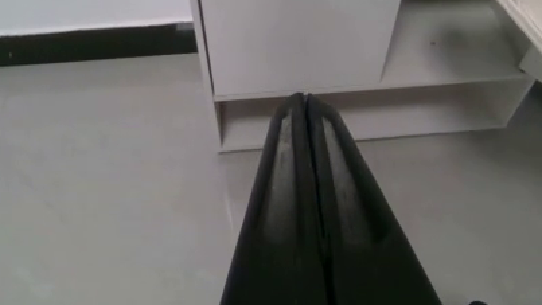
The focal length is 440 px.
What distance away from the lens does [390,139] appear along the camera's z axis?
74.6 cm

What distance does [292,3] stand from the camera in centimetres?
49.1

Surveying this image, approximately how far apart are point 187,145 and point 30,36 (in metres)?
0.355

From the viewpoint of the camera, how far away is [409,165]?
0.716 m

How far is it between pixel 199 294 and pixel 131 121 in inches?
12.60

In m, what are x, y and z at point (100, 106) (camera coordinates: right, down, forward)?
(-0.304, -0.081, 0.760)

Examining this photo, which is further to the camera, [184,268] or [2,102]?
[2,102]

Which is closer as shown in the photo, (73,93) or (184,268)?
(184,268)

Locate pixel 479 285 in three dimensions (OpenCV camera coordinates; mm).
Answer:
(287, 184, 613)

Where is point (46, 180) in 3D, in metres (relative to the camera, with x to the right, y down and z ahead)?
(-0.357, 0.044, 0.684)

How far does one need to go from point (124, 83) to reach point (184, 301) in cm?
40.7

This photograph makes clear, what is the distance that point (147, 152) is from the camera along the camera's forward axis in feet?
2.345

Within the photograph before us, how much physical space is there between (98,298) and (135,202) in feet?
0.477

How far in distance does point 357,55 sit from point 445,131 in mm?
272

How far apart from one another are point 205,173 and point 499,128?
51.3 cm

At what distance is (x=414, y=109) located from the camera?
74.9cm

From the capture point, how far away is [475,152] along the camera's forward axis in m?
0.733

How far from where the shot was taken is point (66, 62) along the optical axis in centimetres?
81.1

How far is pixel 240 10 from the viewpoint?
0.487 metres

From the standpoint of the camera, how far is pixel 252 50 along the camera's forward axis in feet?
1.767
